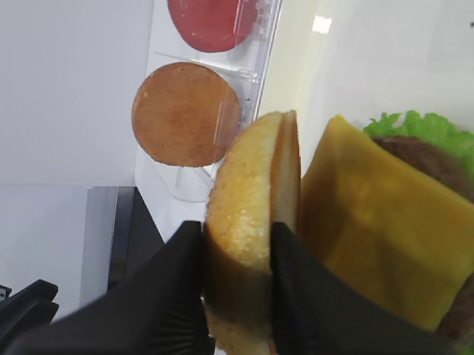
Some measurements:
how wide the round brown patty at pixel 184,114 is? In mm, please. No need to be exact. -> 94
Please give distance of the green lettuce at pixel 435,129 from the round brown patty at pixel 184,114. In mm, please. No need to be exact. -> 216
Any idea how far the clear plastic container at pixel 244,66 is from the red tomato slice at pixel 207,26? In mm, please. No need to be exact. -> 55
